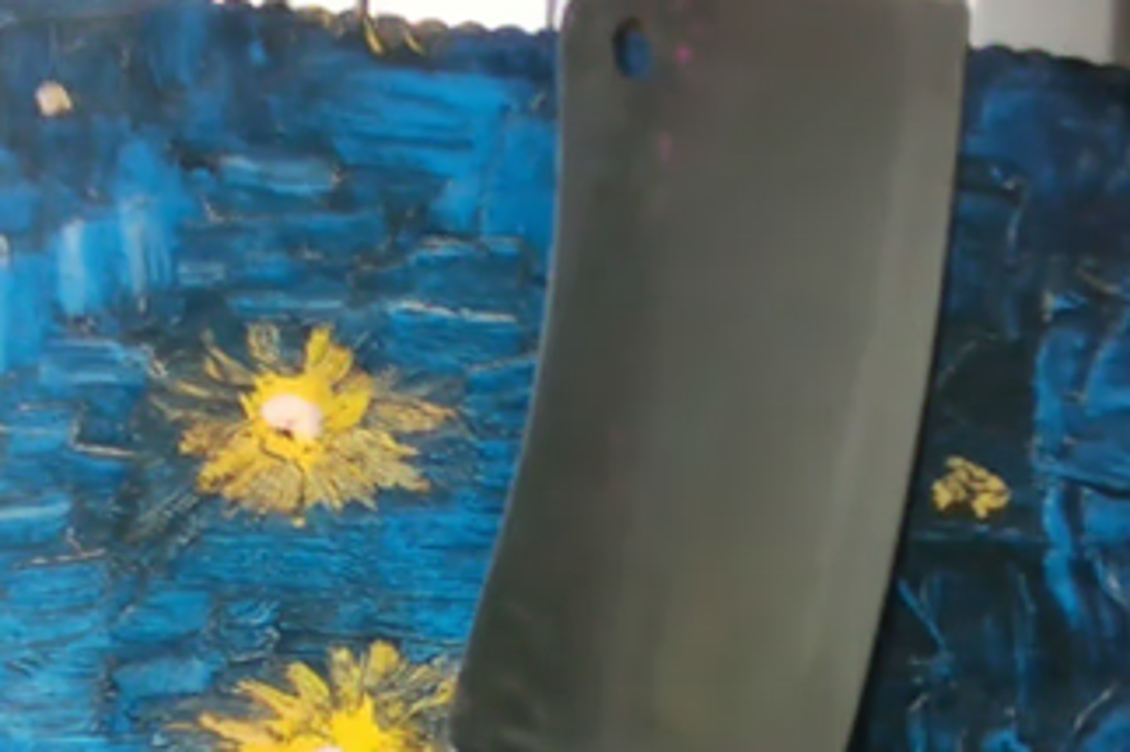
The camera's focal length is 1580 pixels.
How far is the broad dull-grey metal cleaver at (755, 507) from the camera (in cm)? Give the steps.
Physical size ≈ 8.1 cm
Opposite edges: (519, 467), (899, 532)
Size in the image = √((899 - 519)² + (532 - 467)²) = 386 px
Depth = focal length · physical size / size in the image = 1580 · 8.1 / 386 = 33.2 cm
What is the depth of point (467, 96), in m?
0.326
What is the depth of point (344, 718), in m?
0.324
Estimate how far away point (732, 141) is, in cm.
32.8
